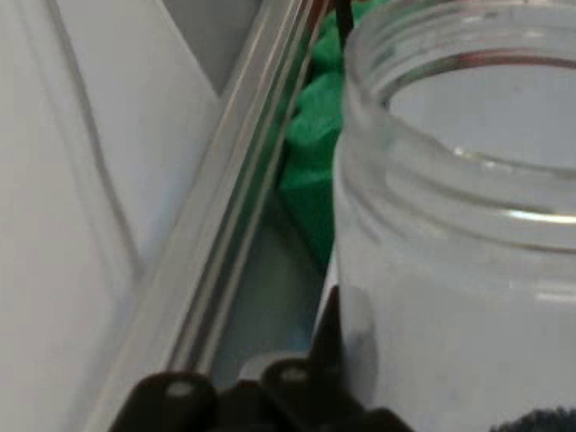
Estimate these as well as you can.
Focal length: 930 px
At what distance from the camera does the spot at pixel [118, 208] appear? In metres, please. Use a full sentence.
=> The estimated depth of the spot at pixel [118, 208] from the camera is 0.804 metres.
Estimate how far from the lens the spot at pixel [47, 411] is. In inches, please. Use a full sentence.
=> The spot at pixel [47, 411] is at a depth of 27.3 inches.
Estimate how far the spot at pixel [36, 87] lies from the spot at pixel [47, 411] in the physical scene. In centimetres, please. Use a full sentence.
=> In the real scene, the spot at pixel [47, 411] and the spot at pixel [36, 87] are separated by 24.7 centimetres, point to point.
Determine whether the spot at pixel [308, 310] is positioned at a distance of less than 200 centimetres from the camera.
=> Yes.
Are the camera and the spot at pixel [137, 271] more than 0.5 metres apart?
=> Yes.
